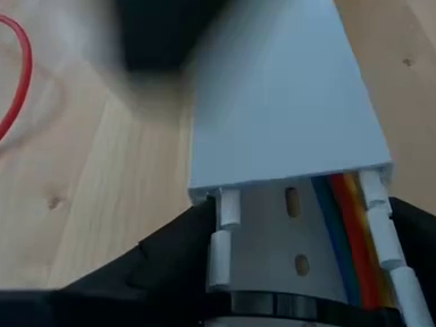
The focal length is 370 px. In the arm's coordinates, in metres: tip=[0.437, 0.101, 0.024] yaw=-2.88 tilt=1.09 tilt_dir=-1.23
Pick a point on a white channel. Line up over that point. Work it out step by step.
White channel: at (281, 90)
Where the gripper would land: (306, 214)
Offset right in the image: about -0.004 m
Offset up in the image: about 0.032 m
Image right, in the arm's axes = (cos(yaw), sin(yaw)) = (cos(-2.88), sin(-2.88)) = (-0.966, -0.259)
Image up, in the arm's axes = (-sin(yaw), cos(yaw)) = (0.259, -0.966)
Move = offset right * image right + offset up * image up = -0.004 * (-0.966, -0.259) + 0.032 * (0.259, -0.966) = (0.012, -0.030) m
Target = tip + move = (0.437, 0.101) + (0.012, -0.030) = (0.449, 0.071) m
Length of the move = sqrt(0.012^2 + (-0.030)^2) = 0.032 m
Lined up to begin with (within 0.02 m)? 0.032 >= 0.02, so no
